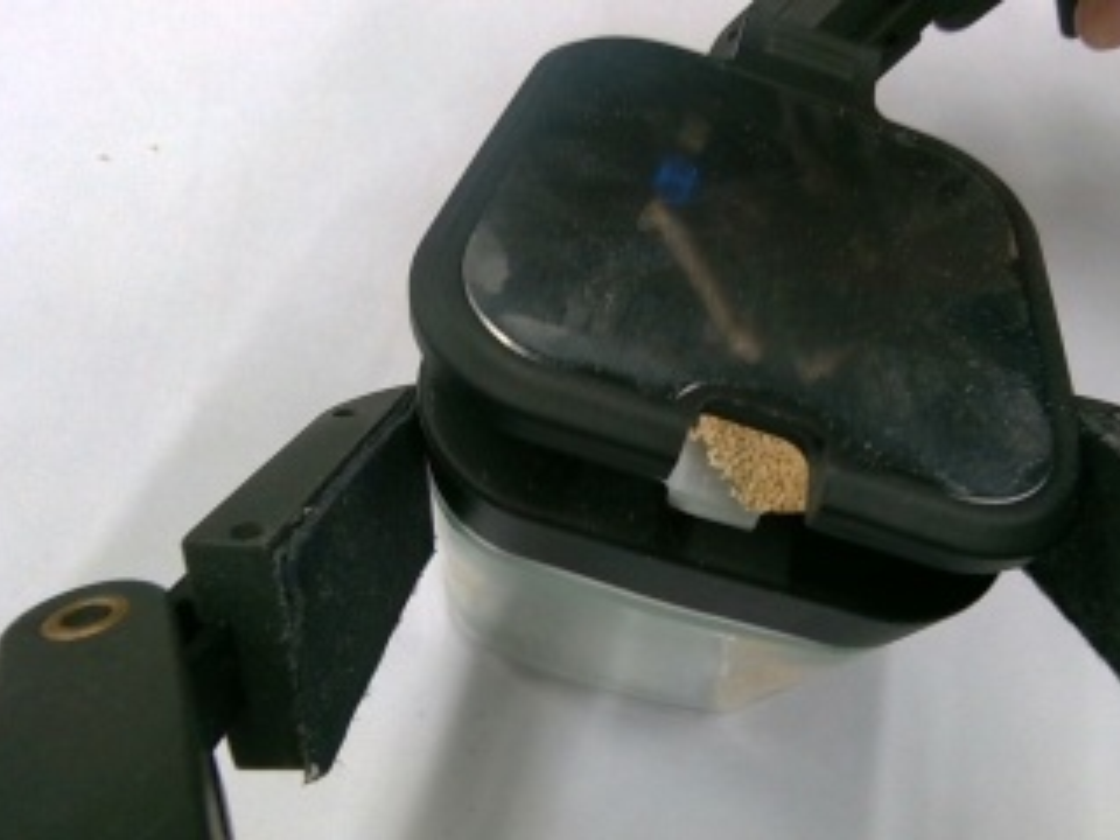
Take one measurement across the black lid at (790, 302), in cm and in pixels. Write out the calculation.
Real size ≈ 6.9 cm
Endpoints: (453, 199), (1065, 387)
Size in pixels = √((1065 − 453)² + (387 − 199)²) = 640 px
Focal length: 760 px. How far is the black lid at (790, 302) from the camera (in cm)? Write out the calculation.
Distance from the camera = focal length × real size ÷ size in pixels = 760 × 6.9 ÷ 640 = 8.2 cm
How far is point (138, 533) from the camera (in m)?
0.149
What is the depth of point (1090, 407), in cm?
9.2
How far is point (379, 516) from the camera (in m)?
0.085
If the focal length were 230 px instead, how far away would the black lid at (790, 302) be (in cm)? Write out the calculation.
Distance from the camera = focal length × real size ÷ size in pixels = 230 × 6.9 ÷ 640 = 2.5 cm
